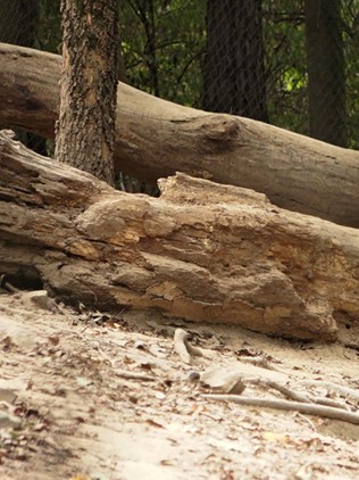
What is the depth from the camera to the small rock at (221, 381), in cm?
992.2
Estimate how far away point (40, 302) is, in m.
12.297
